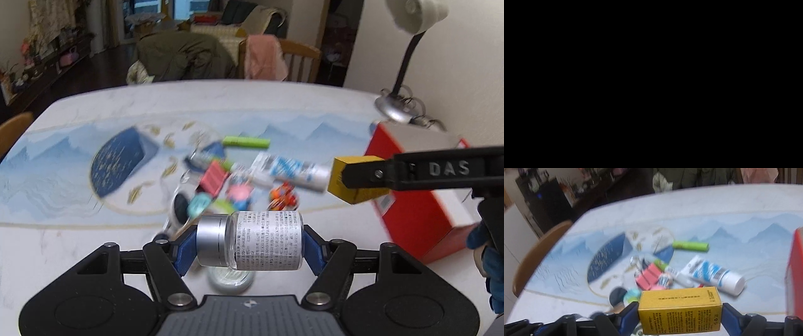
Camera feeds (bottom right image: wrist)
### How far is the yellow cardboard carton at 679,311 from me, looking through this camera (inches)?
4.9 in

### Estimate the physical length of the yellow cardboard carton at 679,311 from the picture. In inches, please.
2.3 in

